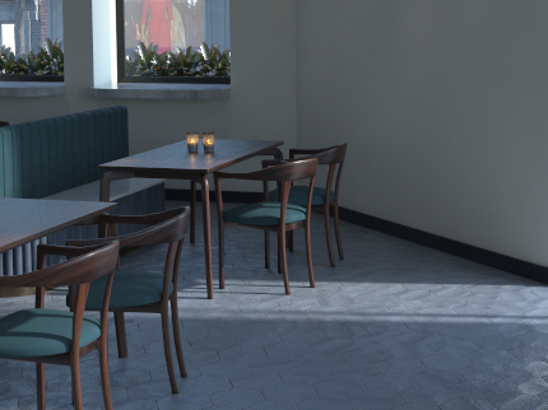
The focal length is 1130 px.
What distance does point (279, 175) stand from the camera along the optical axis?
656 centimetres

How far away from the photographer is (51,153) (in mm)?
7554

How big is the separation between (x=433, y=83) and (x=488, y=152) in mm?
743

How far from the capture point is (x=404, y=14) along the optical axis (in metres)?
7.96

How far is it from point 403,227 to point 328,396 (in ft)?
11.1

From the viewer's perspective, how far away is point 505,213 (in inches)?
282

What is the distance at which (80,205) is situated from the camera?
538 centimetres

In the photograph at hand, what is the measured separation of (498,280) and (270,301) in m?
1.45

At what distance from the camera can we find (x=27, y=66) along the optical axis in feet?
35.6

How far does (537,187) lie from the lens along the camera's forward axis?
22.5ft

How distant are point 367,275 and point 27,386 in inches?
103

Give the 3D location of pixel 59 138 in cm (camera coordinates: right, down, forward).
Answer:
(-144, -45, 764)

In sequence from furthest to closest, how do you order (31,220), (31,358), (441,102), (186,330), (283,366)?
(441,102), (186,330), (283,366), (31,220), (31,358)

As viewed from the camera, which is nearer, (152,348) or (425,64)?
(152,348)

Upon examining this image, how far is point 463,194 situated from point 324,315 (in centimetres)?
176

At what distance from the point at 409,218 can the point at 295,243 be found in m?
0.85

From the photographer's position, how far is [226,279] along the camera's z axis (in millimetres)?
7104

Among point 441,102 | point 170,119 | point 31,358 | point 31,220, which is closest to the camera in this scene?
point 31,358

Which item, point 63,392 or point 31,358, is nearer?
point 31,358

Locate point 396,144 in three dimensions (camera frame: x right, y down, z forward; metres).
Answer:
(0.90, -0.44, 8.21)

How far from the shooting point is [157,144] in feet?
32.9

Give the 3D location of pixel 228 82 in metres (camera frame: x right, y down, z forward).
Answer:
(-0.41, -1.12, 10.23)

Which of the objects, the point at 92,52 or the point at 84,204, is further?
the point at 92,52
